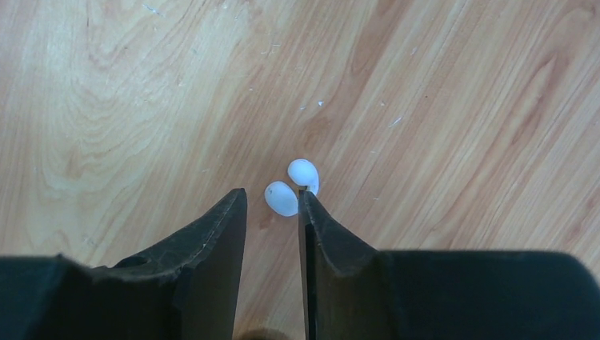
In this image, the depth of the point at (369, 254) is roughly 8.2 cm.
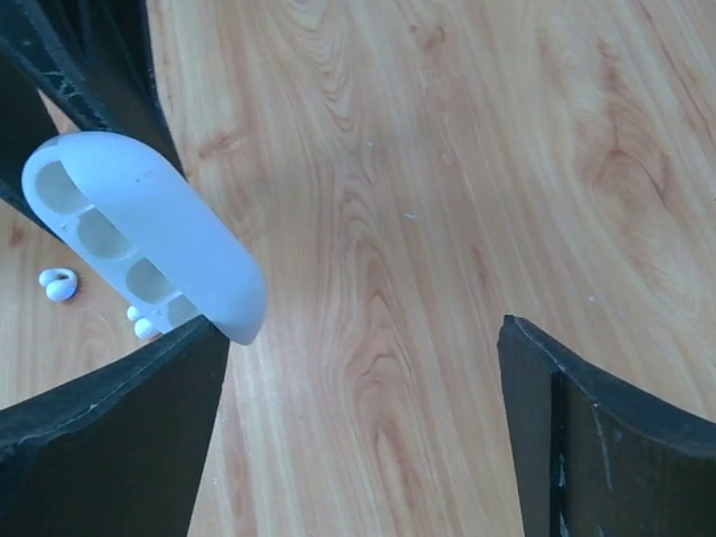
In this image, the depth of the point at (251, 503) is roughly 34.2 cm.
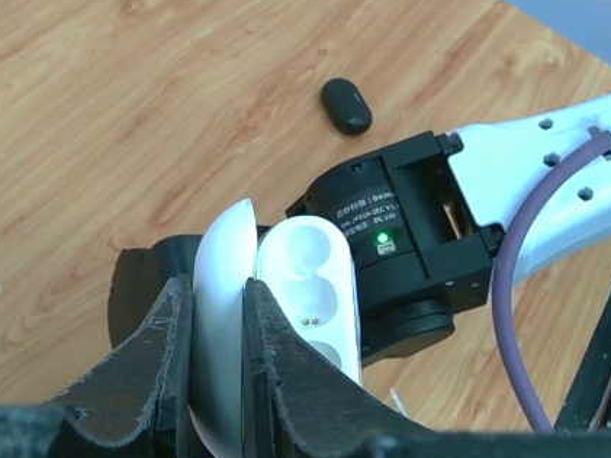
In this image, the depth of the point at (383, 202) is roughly 27.2 cm.
